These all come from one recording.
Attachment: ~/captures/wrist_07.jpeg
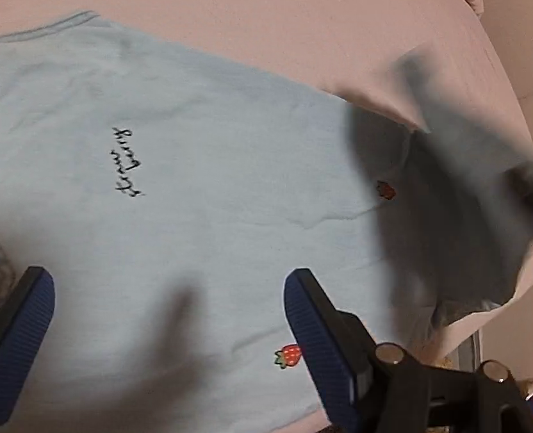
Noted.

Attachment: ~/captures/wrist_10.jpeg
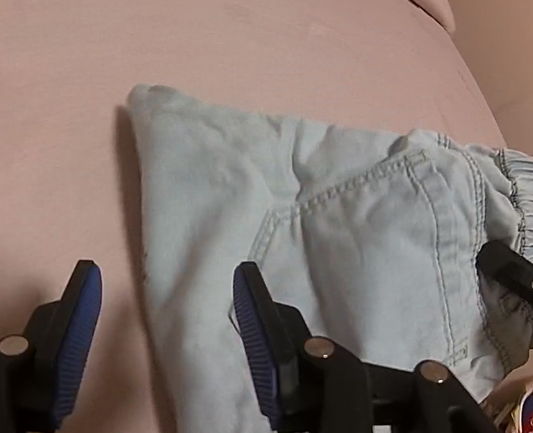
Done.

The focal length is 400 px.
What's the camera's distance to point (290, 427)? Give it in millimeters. 70 mm
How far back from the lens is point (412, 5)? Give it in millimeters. 818 mm
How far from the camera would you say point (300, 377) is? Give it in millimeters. 77 mm
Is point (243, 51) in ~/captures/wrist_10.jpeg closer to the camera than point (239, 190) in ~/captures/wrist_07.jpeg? No
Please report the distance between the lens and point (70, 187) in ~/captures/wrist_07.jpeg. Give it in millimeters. 147 mm
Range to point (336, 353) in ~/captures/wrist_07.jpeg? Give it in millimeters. 85 mm
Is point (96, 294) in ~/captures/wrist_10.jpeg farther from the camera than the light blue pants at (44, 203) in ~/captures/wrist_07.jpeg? No
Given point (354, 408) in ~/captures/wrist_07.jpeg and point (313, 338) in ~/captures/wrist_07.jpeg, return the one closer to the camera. Point (354, 408) in ~/captures/wrist_07.jpeg
